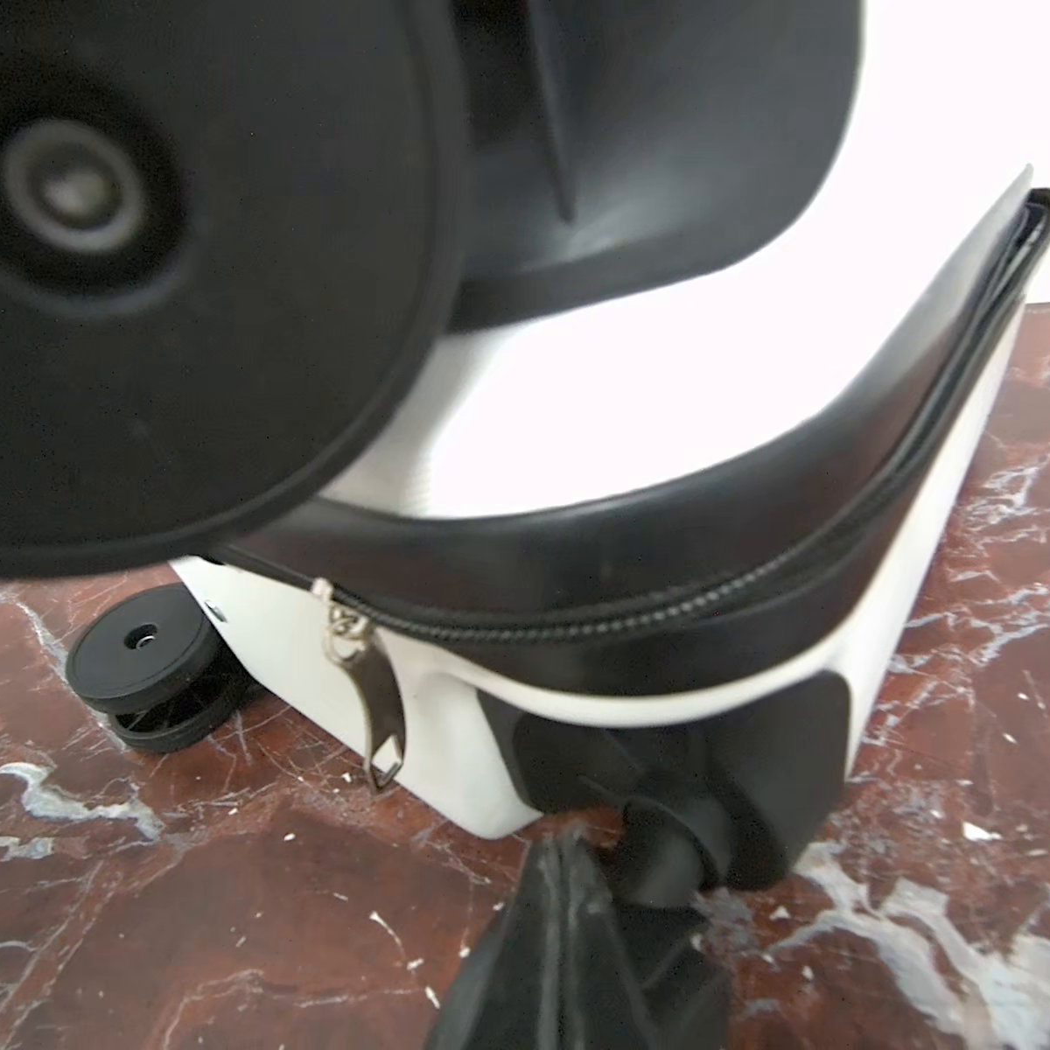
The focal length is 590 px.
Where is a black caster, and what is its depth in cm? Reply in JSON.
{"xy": [155, 672], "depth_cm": 23.3}
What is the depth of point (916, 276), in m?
0.081
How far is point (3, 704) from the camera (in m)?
0.310
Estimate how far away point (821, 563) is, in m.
0.082
